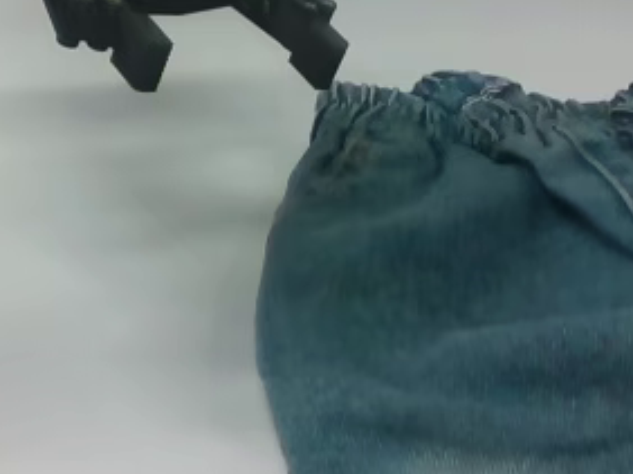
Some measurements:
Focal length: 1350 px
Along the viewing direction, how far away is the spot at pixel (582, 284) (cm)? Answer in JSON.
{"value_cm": 49.1}
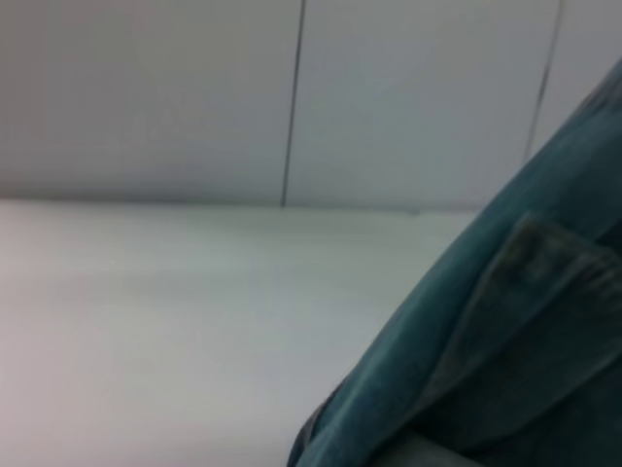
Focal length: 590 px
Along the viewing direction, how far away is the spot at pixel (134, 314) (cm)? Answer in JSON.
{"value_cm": 47.5}
